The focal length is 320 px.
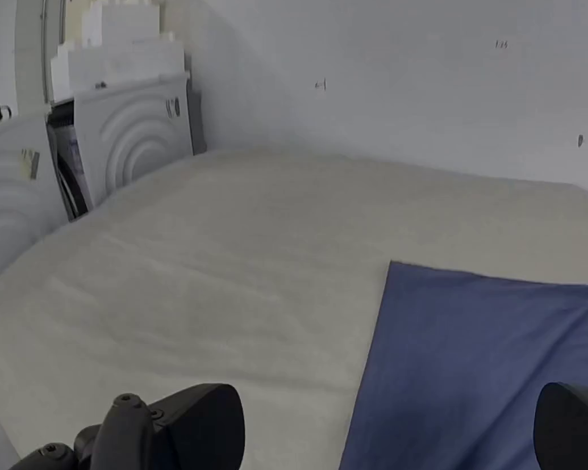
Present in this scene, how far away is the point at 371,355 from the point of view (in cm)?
37.0

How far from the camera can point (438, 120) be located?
0.993 m

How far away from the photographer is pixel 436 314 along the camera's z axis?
0.408 m

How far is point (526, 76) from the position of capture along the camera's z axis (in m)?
0.771

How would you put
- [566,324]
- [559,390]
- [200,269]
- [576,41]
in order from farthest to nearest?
1. [576,41]
2. [200,269]
3. [566,324]
4. [559,390]

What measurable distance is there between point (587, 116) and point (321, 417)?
118.3cm

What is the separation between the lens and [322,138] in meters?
1.244

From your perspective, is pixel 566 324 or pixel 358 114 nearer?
pixel 566 324

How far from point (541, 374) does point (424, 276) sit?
0.239m

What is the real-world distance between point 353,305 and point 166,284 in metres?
0.320

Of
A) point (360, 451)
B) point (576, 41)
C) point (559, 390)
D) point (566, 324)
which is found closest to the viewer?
point (559, 390)

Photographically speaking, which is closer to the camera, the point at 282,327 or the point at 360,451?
the point at 360,451

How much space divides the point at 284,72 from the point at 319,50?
173mm

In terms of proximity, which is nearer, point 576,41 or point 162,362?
point 162,362

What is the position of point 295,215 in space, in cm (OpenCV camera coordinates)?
(0.3, -4.2, 71.7)

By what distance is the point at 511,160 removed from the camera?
920mm

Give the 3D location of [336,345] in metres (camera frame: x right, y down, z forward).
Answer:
(0.048, 0.141, 0.392)

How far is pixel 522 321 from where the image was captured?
360 millimetres

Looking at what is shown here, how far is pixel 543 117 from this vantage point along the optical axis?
79.8 cm

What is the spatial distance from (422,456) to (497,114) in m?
1.055

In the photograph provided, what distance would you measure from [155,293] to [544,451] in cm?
55.2

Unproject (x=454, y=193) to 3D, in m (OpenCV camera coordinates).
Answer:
(0.421, -0.115, 0.776)

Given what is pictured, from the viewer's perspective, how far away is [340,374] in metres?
0.355
